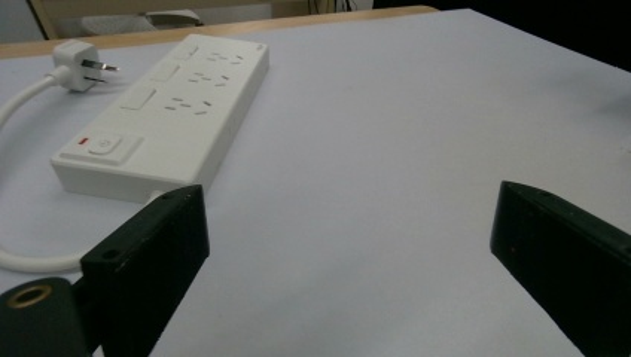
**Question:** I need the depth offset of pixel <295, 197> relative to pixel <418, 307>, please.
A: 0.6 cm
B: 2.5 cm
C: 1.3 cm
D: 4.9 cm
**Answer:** D: 4.9 cm

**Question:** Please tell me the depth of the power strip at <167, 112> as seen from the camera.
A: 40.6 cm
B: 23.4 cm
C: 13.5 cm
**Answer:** B: 23.4 cm

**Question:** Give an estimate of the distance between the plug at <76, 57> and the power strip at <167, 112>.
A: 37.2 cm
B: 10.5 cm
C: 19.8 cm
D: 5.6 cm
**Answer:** B: 10.5 cm

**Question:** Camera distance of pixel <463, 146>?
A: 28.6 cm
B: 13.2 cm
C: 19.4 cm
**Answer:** A: 28.6 cm

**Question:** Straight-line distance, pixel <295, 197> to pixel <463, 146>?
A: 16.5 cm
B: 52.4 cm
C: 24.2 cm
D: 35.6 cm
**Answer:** A: 16.5 cm

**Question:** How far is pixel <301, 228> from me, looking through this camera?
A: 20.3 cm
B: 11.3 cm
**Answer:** A: 20.3 cm

